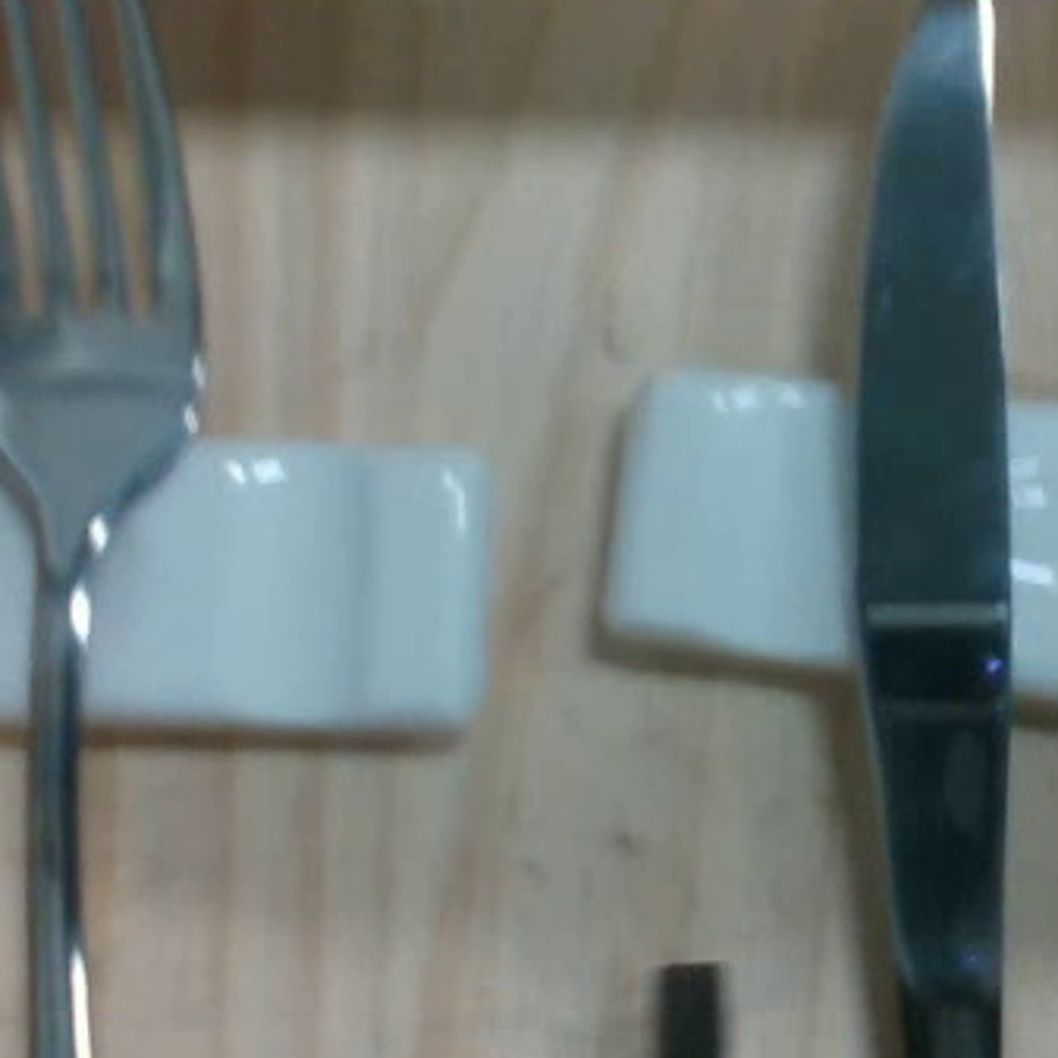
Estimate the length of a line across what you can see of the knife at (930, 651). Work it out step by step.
True size ≈ 1.7 cm
Edges: (861, 651), (1009, 651)
Apparent size = 1009 - 861 = 148 px
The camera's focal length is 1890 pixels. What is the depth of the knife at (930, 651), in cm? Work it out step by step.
Depth = focal length * true size / apparent size = 1890 * 1.7 / 148 = 21.7 cm
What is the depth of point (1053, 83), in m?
0.234
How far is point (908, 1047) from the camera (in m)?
0.228
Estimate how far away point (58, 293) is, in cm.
23.4
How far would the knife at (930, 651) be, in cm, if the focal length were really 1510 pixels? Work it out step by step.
Depth = focal length * true size / apparent size = 1510 * 1.7 / 148 = 17.3 cm
